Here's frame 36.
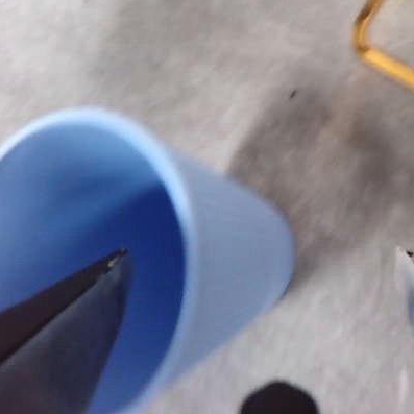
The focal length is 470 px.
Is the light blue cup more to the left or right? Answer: left
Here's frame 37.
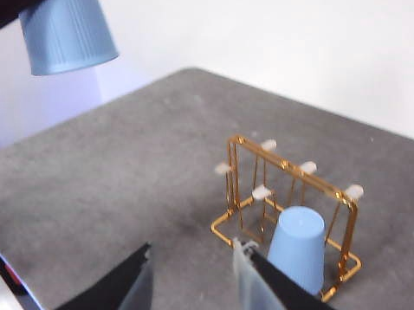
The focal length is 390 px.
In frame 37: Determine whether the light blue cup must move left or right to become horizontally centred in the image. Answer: left
